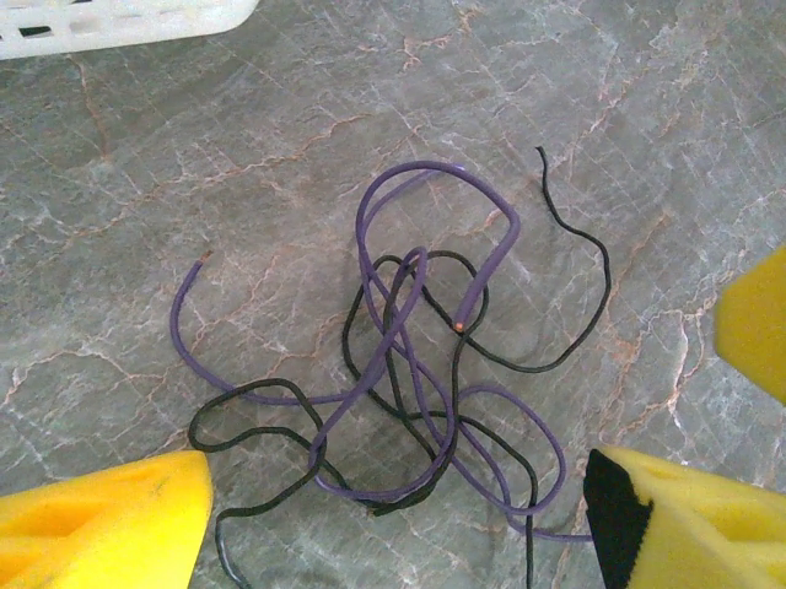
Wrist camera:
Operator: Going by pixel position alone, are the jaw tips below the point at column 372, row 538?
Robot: No.
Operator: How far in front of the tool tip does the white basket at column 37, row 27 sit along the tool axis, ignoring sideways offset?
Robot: 5.9 centimetres.
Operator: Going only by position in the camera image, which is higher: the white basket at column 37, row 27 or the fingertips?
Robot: The white basket at column 37, row 27.
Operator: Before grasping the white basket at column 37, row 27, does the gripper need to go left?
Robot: Yes.
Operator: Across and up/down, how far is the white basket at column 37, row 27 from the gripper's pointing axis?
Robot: 8.5 centimetres to the left and 8.0 centimetres up.
